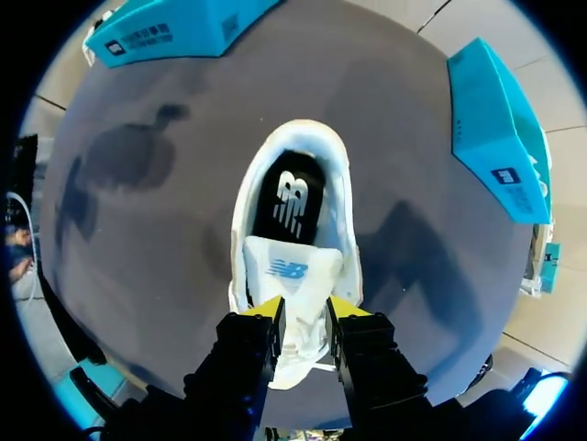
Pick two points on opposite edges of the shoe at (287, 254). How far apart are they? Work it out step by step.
Actual span ~ 8.9 cm
Endpoints: (231, 261), (356, 247)
Span in pixels = sqrt((356 - 231)**2 + (261 - 247)**2) = 126 px
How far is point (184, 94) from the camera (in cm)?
18.5
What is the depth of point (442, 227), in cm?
25.2
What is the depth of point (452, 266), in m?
0.262
